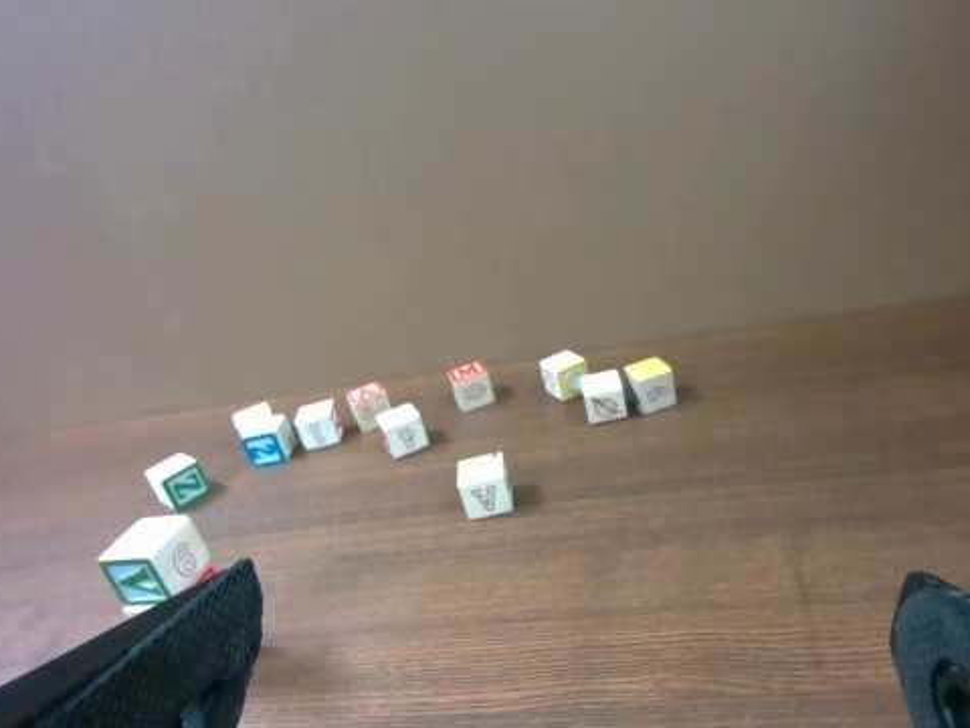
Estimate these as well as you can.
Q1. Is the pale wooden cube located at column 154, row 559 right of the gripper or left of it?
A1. left

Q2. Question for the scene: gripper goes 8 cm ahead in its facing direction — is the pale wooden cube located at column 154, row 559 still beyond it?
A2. yes

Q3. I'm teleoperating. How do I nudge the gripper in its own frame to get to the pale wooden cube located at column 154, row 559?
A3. left: 19.9 cm; down: 13.9 cm; forward: 16.5 cm

